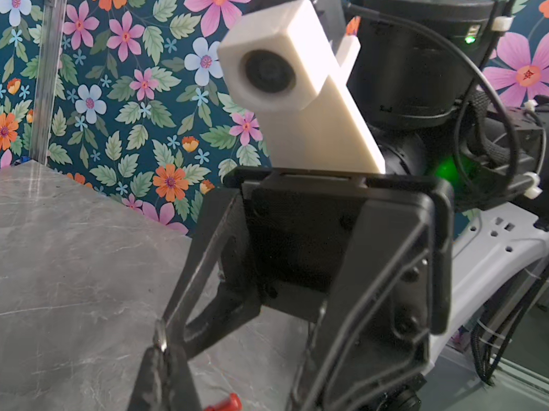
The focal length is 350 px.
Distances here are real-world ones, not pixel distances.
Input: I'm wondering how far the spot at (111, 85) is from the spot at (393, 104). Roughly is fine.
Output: 70 centimetres
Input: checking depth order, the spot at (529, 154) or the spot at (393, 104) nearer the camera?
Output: The spot at (393, 104)
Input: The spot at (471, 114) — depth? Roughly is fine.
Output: 24 centimetres
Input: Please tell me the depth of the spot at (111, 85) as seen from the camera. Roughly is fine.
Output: 72 centimetres
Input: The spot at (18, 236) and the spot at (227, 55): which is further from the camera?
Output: The spot at (18, 236)
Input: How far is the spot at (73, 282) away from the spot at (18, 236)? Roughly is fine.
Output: 14 centimetres
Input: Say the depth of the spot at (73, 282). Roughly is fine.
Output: 51 centimetres
